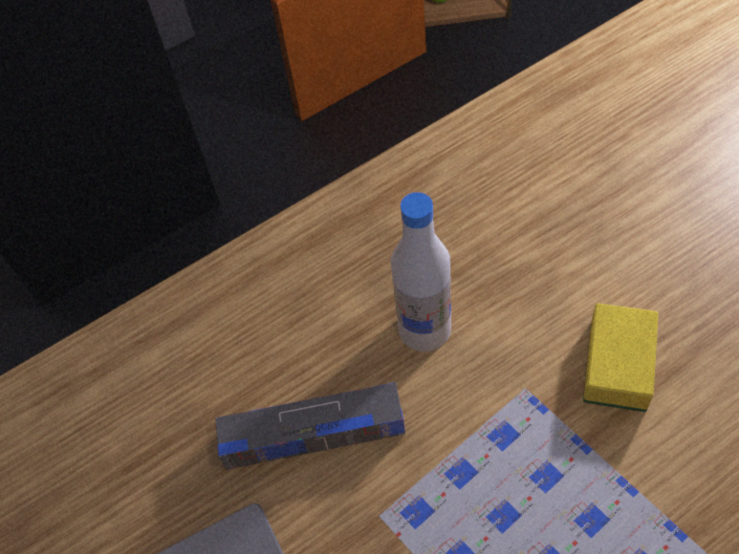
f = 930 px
Input: What depth would a depth sensor at the camera report for the box seen at (309, 426)?
Output: The box seen at (309, 426) sits 959 mm from the camera.
Input: For this image, determine the depth of the bottle seen at (421, 278).
Output: Relative to the camera, the bottle seen at (421, 278) sits at a depth of 917 mm.
Input: how far away is the point at (410, 206) from the box seen at (309, 426)
Output: Measured point to point, the box seen at (309, 426) and the point at (410, 206) are 261 mm apart.
Input: Let me know whether the point at (122, 387) is farther from the camera than 2000 mm.
Output: No.
Input: farther from camera: the point at (410, 206) or the point at (323, 380)?
Output: In this photo, of the point at (410, 206) and the point at (323, 380), the more distant one is the point at (323, 380).
